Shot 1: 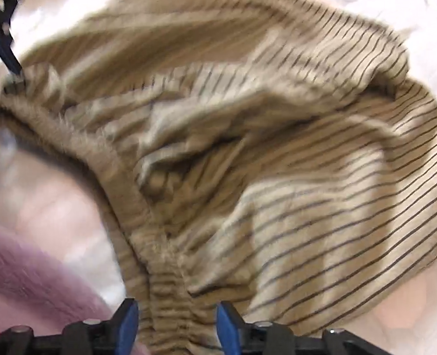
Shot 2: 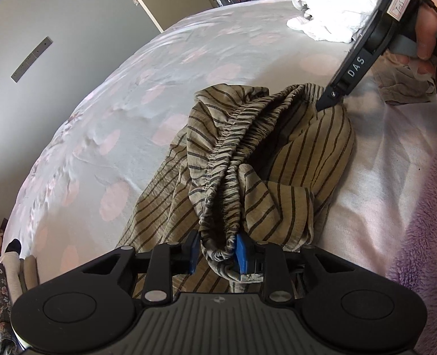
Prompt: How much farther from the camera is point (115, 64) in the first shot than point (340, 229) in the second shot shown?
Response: 5.6 in.

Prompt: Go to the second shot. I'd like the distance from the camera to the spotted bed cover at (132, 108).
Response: Approx. 18.3 in.

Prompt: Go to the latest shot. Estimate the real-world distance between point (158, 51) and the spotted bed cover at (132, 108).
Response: Approx. 14.8 in.

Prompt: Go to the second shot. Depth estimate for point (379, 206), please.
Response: Approx. 5.9 in.

